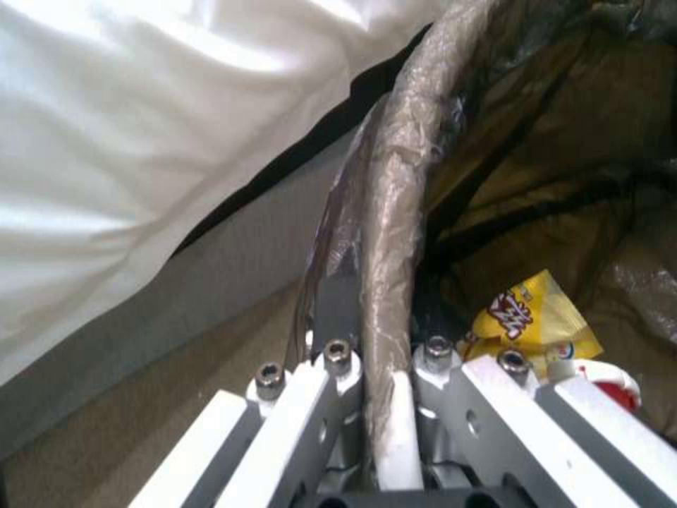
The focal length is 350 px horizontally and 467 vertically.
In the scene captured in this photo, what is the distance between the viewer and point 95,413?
52.4cm

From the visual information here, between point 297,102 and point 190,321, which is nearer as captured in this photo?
point 297,102

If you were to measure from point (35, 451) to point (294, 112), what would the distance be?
525mm

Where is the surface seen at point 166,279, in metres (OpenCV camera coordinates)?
(-0.255, 0.026, 0.507)

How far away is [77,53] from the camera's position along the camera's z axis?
0.797 feet

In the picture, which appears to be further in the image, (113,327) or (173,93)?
(113,327)

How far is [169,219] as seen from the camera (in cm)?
35.2

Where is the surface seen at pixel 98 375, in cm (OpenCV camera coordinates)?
(-36.8, 13.7, 52.2)

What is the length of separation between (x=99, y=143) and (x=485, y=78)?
28.3 centimetres

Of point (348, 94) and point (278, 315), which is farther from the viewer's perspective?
point (278, 315)

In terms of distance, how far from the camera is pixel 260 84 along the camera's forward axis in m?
0.33

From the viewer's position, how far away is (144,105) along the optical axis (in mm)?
276

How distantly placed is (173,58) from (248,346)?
0.39 m

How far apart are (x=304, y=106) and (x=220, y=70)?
12.0 cm

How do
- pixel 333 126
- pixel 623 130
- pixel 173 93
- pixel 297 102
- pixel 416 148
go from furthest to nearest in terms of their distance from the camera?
pixel 333 126 → pixel 297 102 → pixel 173 93 → pixel 623 130 → pixel 416 148

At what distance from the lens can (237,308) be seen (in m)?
0.62

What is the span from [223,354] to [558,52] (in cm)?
55.0

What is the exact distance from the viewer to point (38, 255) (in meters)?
0.28

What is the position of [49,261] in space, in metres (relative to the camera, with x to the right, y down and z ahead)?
(-0.248, 0.003, 0.291)

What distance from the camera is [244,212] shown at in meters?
0.53

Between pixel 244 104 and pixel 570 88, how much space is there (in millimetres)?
264

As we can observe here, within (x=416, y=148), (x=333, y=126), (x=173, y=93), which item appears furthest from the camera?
(x=333, y=126)

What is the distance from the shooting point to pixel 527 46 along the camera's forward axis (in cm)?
14.9
